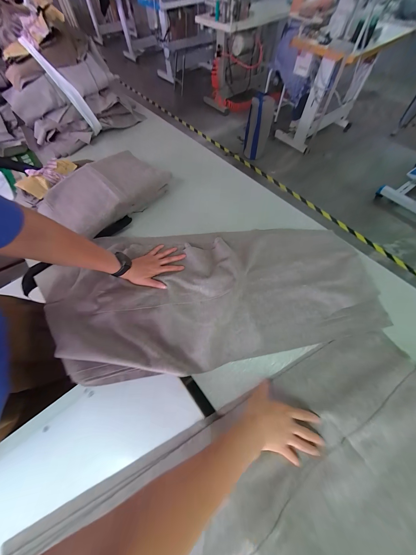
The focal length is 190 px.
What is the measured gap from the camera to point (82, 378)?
0.43 meters

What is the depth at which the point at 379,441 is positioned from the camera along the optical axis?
1.182ft

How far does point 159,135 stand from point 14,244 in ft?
2.98

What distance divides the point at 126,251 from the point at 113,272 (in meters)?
0.11

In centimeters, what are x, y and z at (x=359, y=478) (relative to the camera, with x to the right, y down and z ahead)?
(27.1, 35.9, 34.3)

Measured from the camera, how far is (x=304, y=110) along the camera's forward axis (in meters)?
2.01

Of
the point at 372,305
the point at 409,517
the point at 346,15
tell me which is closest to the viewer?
the point at 409,517

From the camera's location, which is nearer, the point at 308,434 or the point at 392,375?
the point at 308,434

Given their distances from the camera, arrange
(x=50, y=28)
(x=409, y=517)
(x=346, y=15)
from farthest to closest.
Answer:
(x=346, y=15), (x=50, y=28), (x=409, y=517)

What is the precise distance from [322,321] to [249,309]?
0.600ft

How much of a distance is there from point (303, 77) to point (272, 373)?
2652mm

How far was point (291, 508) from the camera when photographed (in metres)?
0.32

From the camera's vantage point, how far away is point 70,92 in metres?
0.75

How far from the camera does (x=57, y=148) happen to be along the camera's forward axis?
2.726ft

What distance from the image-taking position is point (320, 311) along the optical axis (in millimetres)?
492

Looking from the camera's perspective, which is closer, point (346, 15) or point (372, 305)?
point (372, 305)

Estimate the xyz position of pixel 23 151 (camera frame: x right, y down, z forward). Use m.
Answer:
(-0.819, -0.563, 0.854)

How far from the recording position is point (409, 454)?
361 millimetres

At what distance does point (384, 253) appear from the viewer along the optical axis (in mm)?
1510

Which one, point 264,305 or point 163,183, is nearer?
point 264,305

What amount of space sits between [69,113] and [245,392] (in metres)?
1.19

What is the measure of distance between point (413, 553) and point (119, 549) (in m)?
0.47

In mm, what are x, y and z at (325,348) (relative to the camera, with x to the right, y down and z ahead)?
(278, 169, 456)
